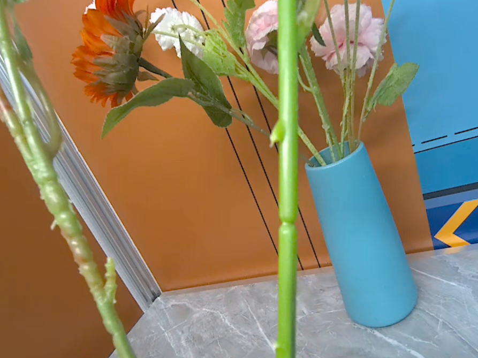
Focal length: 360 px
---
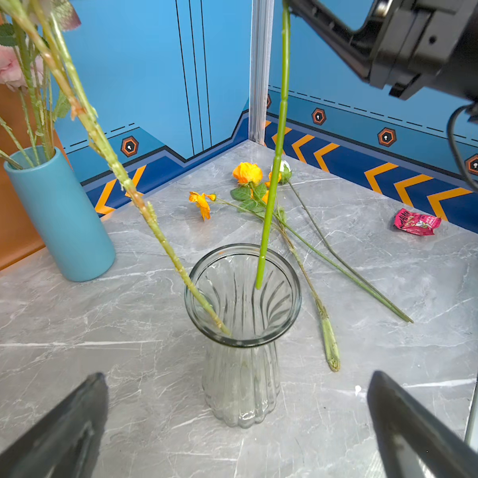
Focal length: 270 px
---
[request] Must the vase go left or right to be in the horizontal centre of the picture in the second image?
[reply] Right.
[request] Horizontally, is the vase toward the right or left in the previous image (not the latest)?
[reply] Right.
